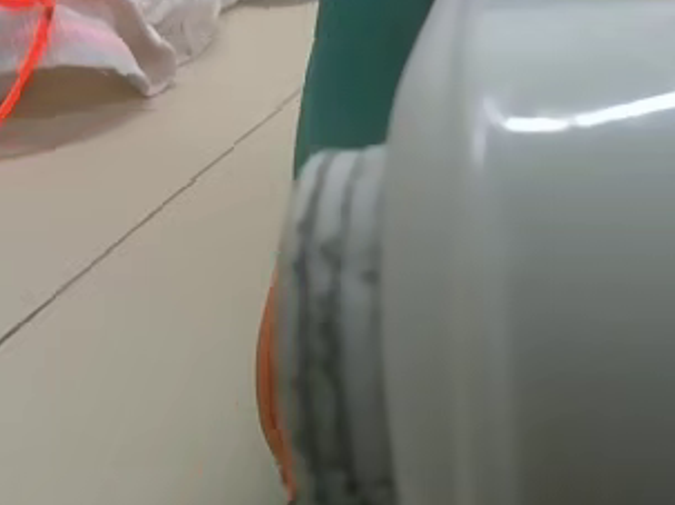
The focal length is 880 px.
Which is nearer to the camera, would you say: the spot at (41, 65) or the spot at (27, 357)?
the spot at (27, 357)
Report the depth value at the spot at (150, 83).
50.5 centimetres
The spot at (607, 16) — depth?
6.0 centimetres
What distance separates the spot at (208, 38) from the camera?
53.9 centimetres
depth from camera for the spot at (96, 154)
44.5 centimetres
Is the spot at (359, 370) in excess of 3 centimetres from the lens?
yes
